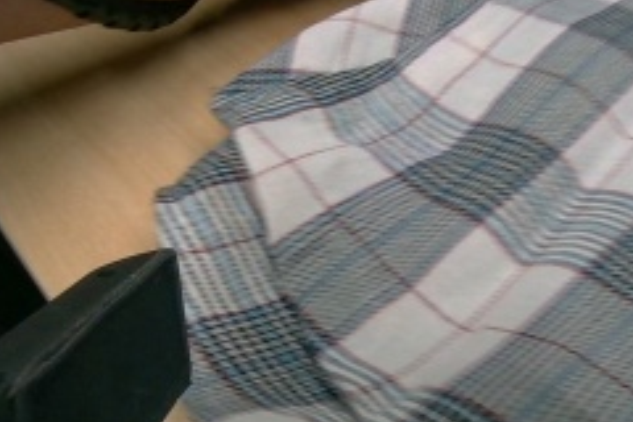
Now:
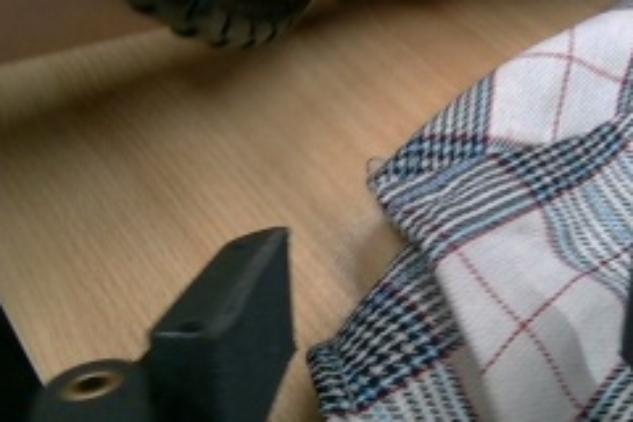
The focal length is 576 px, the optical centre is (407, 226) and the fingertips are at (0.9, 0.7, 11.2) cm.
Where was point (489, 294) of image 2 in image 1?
[272, 149]
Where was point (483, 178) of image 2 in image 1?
[282, 92]
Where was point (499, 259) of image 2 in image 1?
[285, 134]
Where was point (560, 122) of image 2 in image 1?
[347, 59]
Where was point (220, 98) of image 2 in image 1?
[133, 78]
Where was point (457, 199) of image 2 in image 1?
[261, 103]
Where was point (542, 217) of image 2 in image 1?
[324, 113]
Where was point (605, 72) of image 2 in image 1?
[384, 27]
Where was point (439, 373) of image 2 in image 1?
[233, 186]
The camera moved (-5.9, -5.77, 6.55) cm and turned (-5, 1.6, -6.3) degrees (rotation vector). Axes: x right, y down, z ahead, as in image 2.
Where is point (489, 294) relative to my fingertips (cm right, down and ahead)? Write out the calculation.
Same point in image 1: (272, 149)
Lens distortion: small
With the camera's turn undone = (272, 149) rotated by (5, -1.6, 6.3) degrees = (265, 81)
Shift in x = 265 − 489 = -224 px
Pixels from centre = 265 − 407 = -142 px
Depth = (focal length × move right − pixels from centre × move ahead) ÷ shift = (576 × (-5.9) − (-142) × 6.55) ÷ (-224) = (-3398.4 − (-930.1)) ÷ (-224) = -2468.3 ÷ (-224) = 11.0 cm
Right of the camera = (x − centre x) × depth ÷ focal length = (489 − 407) × 11.0 ÷ 576 = 1.6 cm
Down from the camera = (y − centre y) × depth ÷ focal length = (294 − 226) × 11.0 ÷ 576 = 1.3 cm
Offset = (right, down, depth) − fingertips = (1.6, 1.3, 11.0) − (0.9, 0.7, 11.2) = (0.7, 0.6, -0.2) cm
Between the fingers? yes
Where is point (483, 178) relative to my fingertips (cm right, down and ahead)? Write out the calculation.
Same point in image 1: (282, 92)
Lens distortion: small
With the camera's turn undone = (282, 92) rotated by (5, -1.6, 6.3) degrees = (280, 22)
Shift in x = 280 − 483 = -203 px
Pixels from centre = 280 − 407 = -127 px
Depth = (focal length × move right − pixels from centre × move ahead) ÷ shift = (576 × (-5.9) − (-127) × 6.55) ÷ (-203) = (-3398.4 − (-831.85)) ÷ (-203) = -2566.55 ÷ (-203) = 12.6 cm
Right of the camera = (x − centre x) × depth ÷ focal length = (483 − 407) × 12.6 ÷ 576 = 1.7 cm
Down from the camera = (y − centre y) × depth ÷ focal length = (178 − 226) × 12.6 ÷ 576 = -1.0 cm
Offset = (right, down, depth) − fingertips = (1.7, -1.0, 12.6) − (0.9, 0.7, 11.2) = (0.8, -1.7, 1.4) cm
Between the fingers? no
